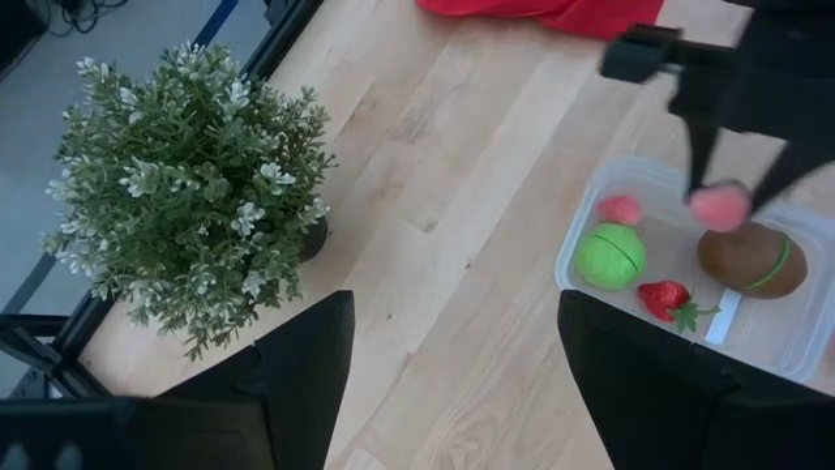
Prompt: Grasp planning: width of the green ball? Roughly is fine.
Response: roughly 0.05 m

